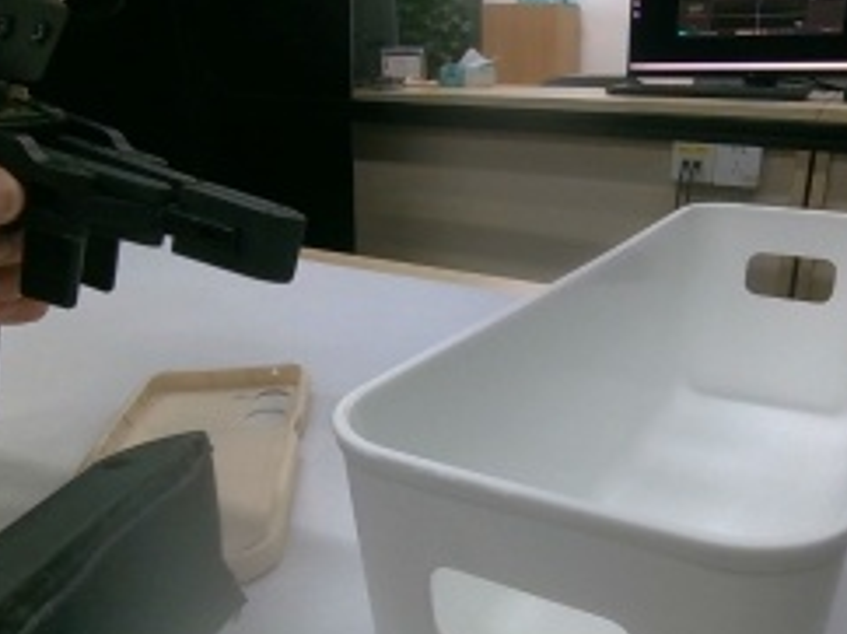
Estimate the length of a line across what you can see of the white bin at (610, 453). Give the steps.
Actual size ≈ 8.7 cm
Edges: (346, 459), (846, 545)
Size in pixels = √((846 − 346)² + (545 − 459)²) = 507 px
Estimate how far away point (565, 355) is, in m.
0.243
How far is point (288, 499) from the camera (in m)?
0.297
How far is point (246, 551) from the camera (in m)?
0.262
